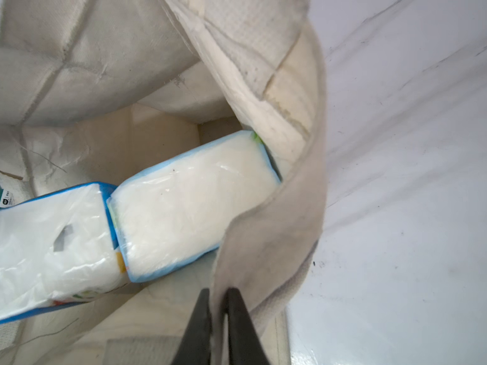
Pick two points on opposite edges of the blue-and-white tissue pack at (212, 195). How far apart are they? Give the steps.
Real size ≈ 9.6 cm
Endpoints: (118, 238), (272, 168)
Size in the image = √((272 - 118)² + (238 - 168)²) = 169 px
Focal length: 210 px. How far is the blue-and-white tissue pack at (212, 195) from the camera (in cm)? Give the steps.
Distance = focal length · real size / size in the image = 210 · 9.6 / 169 = 11.9 cm
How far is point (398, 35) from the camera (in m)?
0.267
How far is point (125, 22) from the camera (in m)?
0.125
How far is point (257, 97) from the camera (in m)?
0.096
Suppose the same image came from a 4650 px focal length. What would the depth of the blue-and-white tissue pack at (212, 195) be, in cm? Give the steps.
Distance = focal length · real size / size in the image = 4650 · 9.6 / 169 = 264.1 cm
